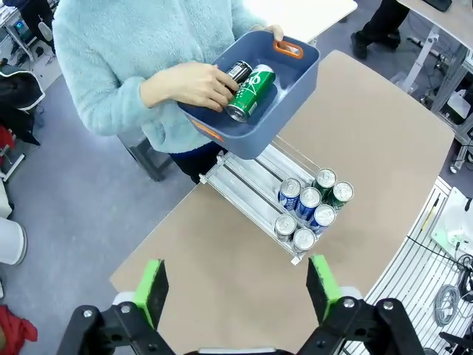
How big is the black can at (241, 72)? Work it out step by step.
Real size ≈ 4.1 cm
Endpoints: (233, 65), (247, 77)
Size in the image = √((247 - 233)² + (77 - 65)²) = 18 px
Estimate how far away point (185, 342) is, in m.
0.650
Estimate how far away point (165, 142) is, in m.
0.758
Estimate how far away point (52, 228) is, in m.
1.785
